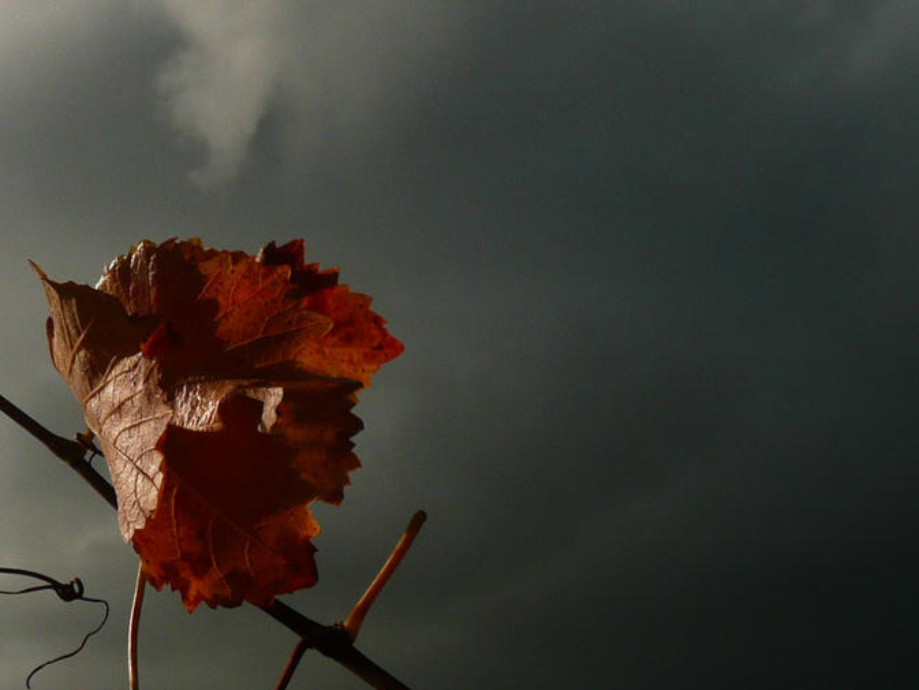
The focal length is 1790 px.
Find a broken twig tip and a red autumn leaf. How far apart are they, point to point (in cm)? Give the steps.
Broken twig tip: at (383, 577), depth ~ 40.3 cm
Red autumn leaf: at (220, 406), depth ~ 43.9 cm
Difference across the image ~ 5.3 cm
Depth difference = 43.9 - 40.3 = 3.6 cm
Straight-line distance = sqrt(difference across the image**2 + depth difference**2) = sqrt(5.3**2 + 3.6**2) = 6.4 cm
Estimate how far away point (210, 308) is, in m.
0.446
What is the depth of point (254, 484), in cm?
42.7
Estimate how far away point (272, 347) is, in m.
0.443
